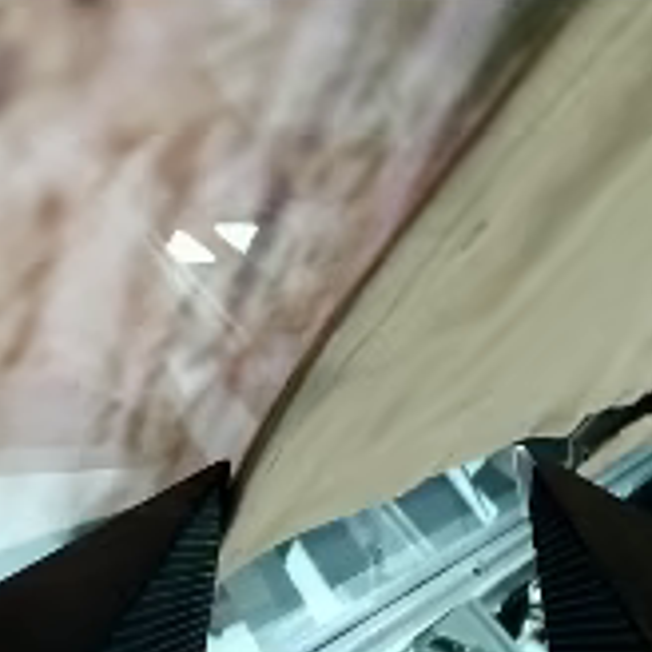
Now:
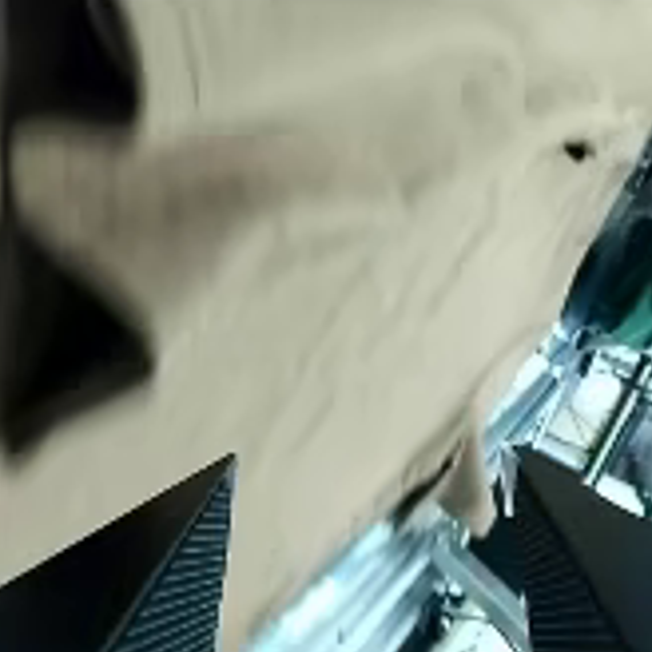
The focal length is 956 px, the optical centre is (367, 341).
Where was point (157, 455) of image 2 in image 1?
out of view
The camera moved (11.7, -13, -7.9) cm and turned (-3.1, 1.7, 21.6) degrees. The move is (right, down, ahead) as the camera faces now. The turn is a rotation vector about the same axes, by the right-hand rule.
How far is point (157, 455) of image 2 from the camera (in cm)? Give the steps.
Same point in image 1: out of view, so can't triangulate
Estimated depth ~ 28.8 cm
